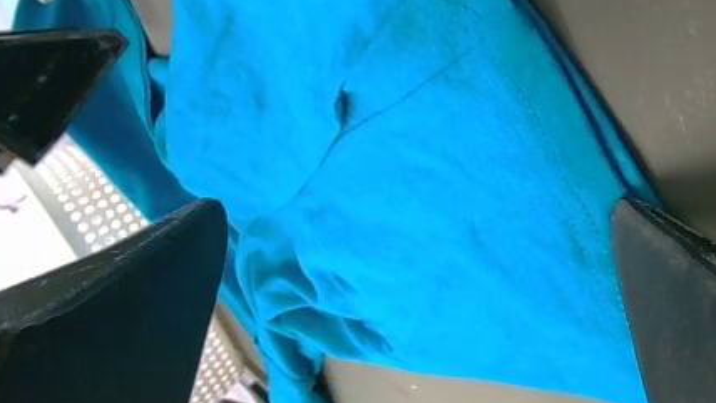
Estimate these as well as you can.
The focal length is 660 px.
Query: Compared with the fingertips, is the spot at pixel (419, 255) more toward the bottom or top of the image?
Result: bottom
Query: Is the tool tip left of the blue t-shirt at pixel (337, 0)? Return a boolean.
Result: false
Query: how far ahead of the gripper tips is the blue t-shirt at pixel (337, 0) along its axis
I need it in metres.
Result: approx. 0.072 metres
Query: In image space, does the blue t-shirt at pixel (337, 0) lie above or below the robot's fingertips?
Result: above
